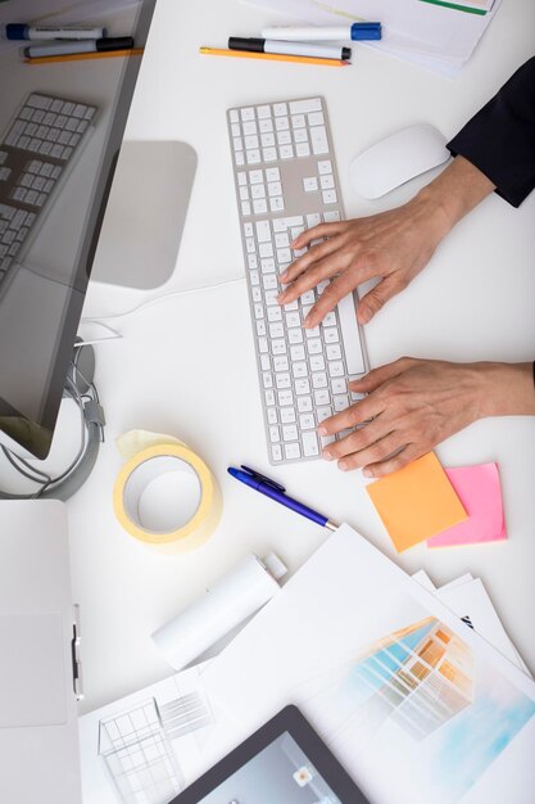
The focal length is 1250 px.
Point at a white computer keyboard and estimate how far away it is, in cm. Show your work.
Location: (268, 231)
Opposite edges: (276, 103), (309, 457)
Size in pixels = sqrt((309 - 276)^2 + (457 - 103)^2) = 356 px
Real size: about 42.1 cm
Distance from the camera = focal length * real size / size in pixels = 1250 * 42.1 / 356 = 147.8 cm
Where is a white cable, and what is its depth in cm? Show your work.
Location: (161, 299)
Opposite edges: (82, 323), (244, 276)
Size in pixels = sqrt((244 - 82)^2 + (323 - 276)^2) = 169 px
Real size: about 19.8 cm
Distance from the camera = focal length * real size / size in pixels = 1250 * 19.8 / 169 = 146.4 cm
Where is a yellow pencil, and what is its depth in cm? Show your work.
Location: (273, 57)
Opposite edges: (199, 50), (348, 63)
Size in pixels = sqrt((348 - 199)^2 + (63 - 50)^2) = 150 px
Real size: about 18.8 cm
Distance from the camera = focal length * real size / size in pixels = 1250 * 18.8 / 150 = 156.7 cm
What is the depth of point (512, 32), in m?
1.558
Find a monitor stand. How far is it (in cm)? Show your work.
Location: (145, 215)
Opposite edges: (125, 285), (166, 141)
Size in pixels = sqrt((166 - 125)^2 + (285 - 141)^2) = 150 px
Real size: about 18.0 cm
Distance from the camera = focal length * real size / size in pixels = 1250 * 18.0 / 150 = 150.0 cm
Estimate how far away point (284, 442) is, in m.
1.402
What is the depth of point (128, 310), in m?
1.481
